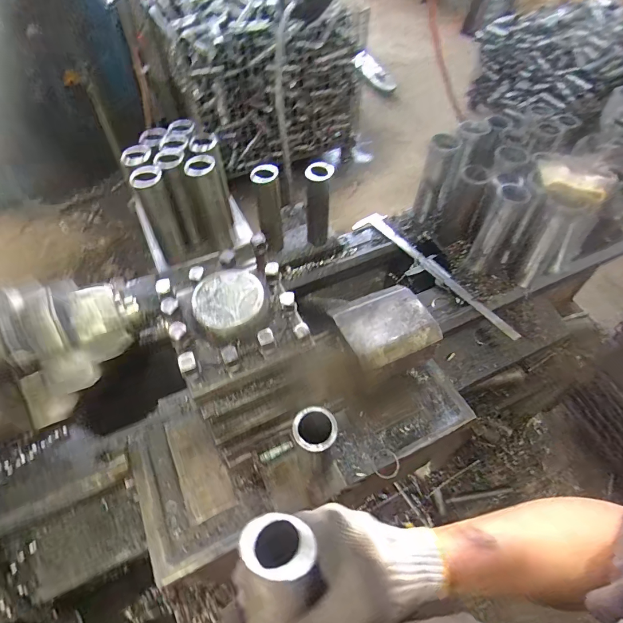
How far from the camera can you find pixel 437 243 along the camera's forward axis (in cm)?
80.8

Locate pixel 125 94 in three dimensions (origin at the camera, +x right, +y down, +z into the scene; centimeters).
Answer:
(-89.2, -103.9, 186.1)

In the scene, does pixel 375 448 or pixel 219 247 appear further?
pixel 219 247

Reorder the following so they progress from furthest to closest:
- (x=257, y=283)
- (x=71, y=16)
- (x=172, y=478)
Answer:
1. (x=71, y=16)
2. (x=172, y=478)
3. (x=257, y=283)

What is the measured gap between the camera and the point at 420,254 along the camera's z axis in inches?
31.84

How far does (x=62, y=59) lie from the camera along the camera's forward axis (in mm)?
1652

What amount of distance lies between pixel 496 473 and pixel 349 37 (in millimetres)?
1977

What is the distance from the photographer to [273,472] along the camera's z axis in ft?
1.695

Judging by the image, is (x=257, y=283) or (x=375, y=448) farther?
(x=375, y=448)

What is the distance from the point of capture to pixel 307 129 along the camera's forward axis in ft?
6.855

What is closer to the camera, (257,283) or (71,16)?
(257,283)

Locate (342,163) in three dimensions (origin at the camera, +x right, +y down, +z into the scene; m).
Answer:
(0.185, -0.892, 2.343)

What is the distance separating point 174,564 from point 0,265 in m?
1.876

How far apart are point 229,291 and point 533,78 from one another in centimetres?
240.9

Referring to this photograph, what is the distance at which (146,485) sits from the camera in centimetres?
52.5

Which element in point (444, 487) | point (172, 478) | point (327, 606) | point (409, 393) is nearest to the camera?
point (327, 606)

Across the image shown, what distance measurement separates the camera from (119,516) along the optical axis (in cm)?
59.1

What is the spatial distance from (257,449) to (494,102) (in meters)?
2.567

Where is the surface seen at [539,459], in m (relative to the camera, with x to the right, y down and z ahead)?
(0.837, 0.543, 1.426)

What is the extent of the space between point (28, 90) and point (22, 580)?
2042 mm

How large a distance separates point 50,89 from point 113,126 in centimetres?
27.6

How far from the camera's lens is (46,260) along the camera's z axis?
187.1cm

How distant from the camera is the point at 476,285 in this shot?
29.24 inches
